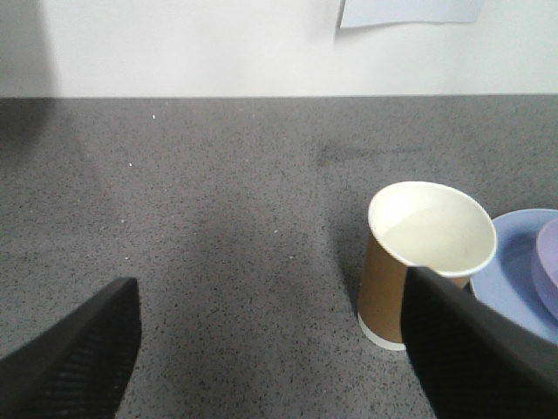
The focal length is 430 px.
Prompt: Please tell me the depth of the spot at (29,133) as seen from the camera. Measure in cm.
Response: 57.3 cm

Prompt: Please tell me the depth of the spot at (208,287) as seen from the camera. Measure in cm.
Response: 40.9 cm

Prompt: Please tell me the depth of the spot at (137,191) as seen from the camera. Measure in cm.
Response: 49.9 cm

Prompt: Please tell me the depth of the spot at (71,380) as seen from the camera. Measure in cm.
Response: 7.4 cm

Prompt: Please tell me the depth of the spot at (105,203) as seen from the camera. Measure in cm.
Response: 48.3 cm

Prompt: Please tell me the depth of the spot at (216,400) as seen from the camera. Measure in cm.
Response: 33.6 cm

